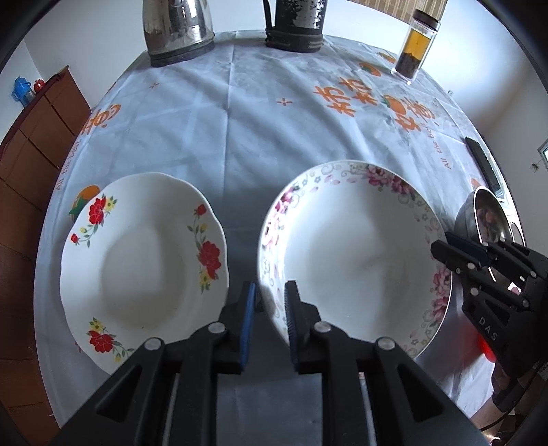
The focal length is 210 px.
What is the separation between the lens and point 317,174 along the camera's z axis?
162 millimetres

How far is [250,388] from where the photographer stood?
0.446 feet

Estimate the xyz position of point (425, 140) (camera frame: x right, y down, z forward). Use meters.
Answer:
(0.260, -0.155, 0.246)

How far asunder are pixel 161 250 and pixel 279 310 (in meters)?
0.114

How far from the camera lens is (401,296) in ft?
0.519

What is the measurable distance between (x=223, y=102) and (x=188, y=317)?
265 millimetres

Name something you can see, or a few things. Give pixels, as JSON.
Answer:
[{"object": "steel bowl", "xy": [486, 215]}]

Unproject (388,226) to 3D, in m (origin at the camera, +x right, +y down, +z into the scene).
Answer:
(0.117, -0.008, 0.179)

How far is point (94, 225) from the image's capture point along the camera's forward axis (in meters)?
0.155

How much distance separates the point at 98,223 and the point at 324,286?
221 mm

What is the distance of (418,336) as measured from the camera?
0.127m

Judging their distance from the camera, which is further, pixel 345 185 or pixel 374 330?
pixel 345 185

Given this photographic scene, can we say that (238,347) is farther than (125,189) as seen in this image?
No

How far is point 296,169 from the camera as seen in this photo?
20.5cm

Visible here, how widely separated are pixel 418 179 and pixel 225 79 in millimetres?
324

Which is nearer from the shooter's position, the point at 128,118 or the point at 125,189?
the point at 125,189

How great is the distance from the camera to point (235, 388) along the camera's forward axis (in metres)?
0.135

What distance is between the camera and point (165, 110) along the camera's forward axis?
238mm
